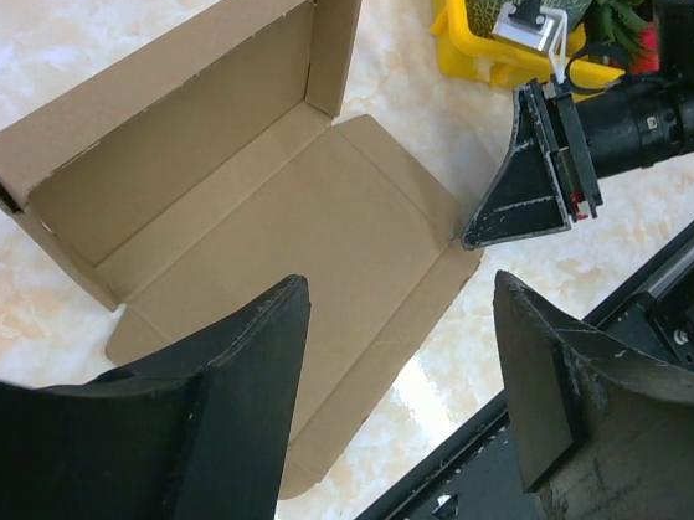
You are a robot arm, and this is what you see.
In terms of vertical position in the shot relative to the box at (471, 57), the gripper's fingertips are further down.
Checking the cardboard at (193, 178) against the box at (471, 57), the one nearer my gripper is the cardboard.
